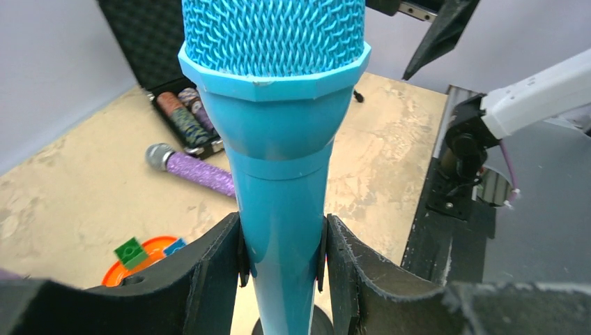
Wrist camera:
Question: Please report the distance between the lens and the spot at (56,21). (in centimetres)
Answer: approximately 57.6 centimeters

Question: How far is the spot at (88,233) from me, looking through this camera in centimetres?
Answer: approximately 47.5 centimeters

Question: What distance is the spot at (318,196) from the camera at in centimetres?
Answer: approximately 10.8 centimeters

Question: I'd like to know the distance between the spot at (421,114) and the spot at (56,21). (in centimetres)
Answer: approximately 78.0 centimeters

